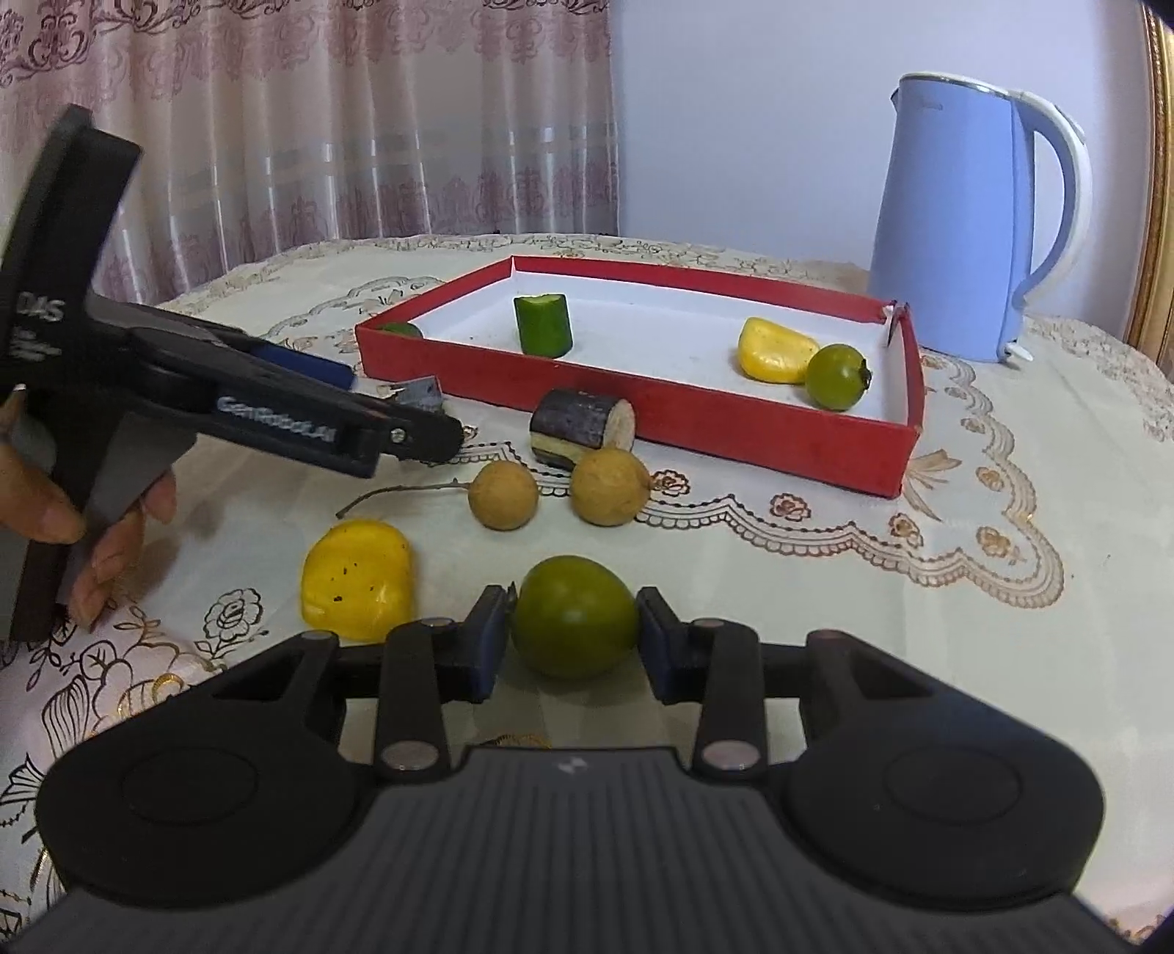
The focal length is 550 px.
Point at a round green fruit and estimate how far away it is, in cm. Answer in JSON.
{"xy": [577, 621], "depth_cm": 12.2}
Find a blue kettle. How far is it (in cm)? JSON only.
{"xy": [955, 227], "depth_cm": 31.1}
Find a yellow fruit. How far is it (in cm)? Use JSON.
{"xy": [772, 352], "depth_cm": 28.9}
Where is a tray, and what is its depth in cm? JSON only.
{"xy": [654, 329], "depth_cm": 36.6}
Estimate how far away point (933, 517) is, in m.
0.20
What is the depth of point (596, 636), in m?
0.12
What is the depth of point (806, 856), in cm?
3.9
